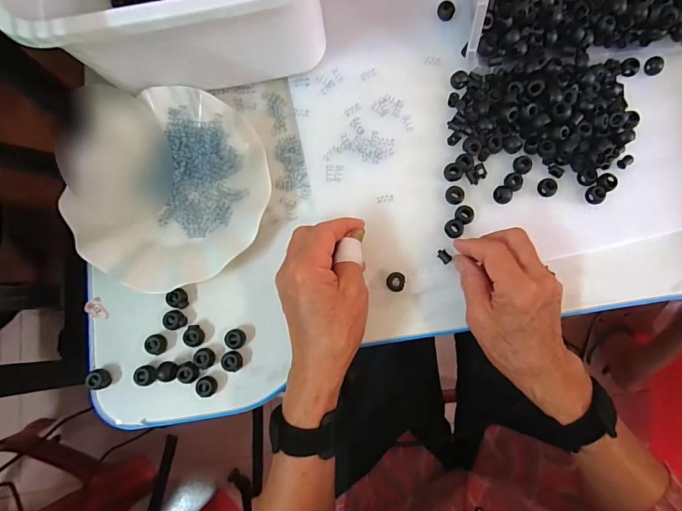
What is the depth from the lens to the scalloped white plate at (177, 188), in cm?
35.8
